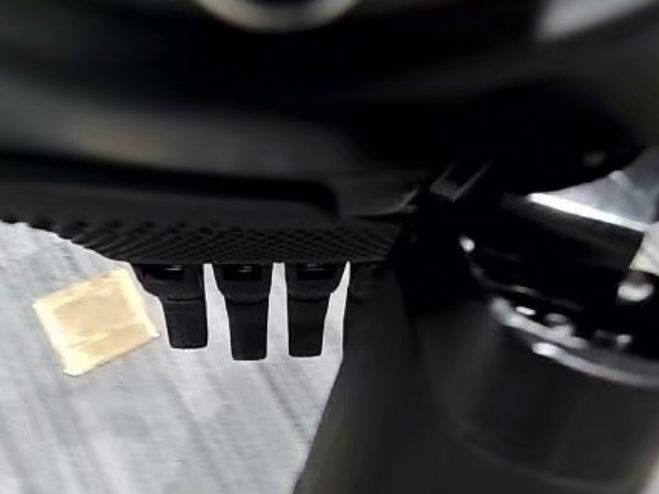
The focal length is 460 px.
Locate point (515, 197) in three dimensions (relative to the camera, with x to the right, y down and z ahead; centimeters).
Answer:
(2.4, -0.6, 6.4)

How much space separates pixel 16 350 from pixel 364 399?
74.4 centimetres

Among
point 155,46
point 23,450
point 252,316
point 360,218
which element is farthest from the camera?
point 23,450

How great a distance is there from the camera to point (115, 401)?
0.63m

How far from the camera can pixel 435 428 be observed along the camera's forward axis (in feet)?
0.21

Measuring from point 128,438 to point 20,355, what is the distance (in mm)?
205

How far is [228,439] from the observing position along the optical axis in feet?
2.06

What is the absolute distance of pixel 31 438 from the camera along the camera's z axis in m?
0.59

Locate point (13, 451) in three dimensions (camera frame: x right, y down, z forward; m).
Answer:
(-0.434, 0.279, 0.577)

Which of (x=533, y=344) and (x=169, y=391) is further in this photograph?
(x=169, y=391)

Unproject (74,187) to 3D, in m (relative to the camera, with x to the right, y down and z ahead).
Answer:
(-0.033, -0.008, 0.060)

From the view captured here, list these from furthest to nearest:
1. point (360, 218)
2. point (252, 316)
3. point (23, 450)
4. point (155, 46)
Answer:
point (23, 450) → point (252, 316) → point (360, 218) → point (155, 46)

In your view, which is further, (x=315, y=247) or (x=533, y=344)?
(x=315, y=247)

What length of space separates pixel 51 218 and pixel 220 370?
643 millimetres

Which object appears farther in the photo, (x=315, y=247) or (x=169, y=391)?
(x=169, y=391)

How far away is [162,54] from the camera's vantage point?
0.05 metres

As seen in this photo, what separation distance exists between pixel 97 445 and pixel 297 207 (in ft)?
2.23

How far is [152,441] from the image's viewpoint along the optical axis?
0.61 meters

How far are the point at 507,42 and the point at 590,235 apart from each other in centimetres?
2.7

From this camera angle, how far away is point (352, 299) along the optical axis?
13.3 centimetres

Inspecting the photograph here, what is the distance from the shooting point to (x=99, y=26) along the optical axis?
0.155 feet

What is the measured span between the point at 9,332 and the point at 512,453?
2.562 feet

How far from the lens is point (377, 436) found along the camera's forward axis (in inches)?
2.77
